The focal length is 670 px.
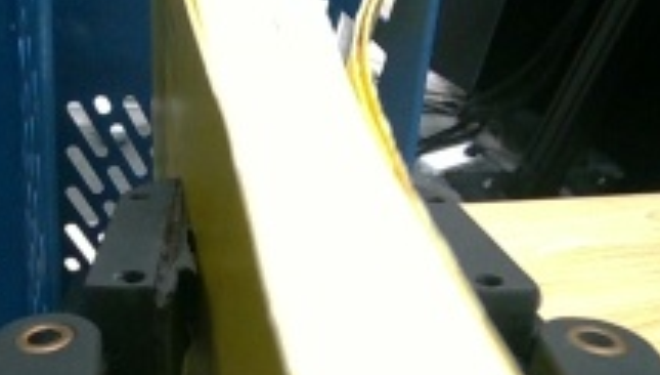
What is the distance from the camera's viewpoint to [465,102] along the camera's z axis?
77.08 inches

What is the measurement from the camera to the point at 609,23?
1497 millimetres

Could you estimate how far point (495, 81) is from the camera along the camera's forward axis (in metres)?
1.90

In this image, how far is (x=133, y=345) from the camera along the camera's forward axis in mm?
79

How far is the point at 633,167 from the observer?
1610 millimetres

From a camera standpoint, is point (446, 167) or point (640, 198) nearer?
point (640, 198)

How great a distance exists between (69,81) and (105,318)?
17.5 centimetres

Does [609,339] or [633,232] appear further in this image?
[633,232]

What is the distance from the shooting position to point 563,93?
1.60 metres

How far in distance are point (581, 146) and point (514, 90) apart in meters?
0.32

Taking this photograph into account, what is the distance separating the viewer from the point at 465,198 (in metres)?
1.73

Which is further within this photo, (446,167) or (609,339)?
(446,167)

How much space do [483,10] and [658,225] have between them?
134.9 centimetres

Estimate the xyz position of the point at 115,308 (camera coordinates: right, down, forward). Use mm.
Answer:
(-26, 15, 78)

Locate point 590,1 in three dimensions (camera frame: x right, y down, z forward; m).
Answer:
(0.578, -0.413, 1.634)

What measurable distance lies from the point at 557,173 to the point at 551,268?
125.8cm

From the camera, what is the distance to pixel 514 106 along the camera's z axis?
1925 mm
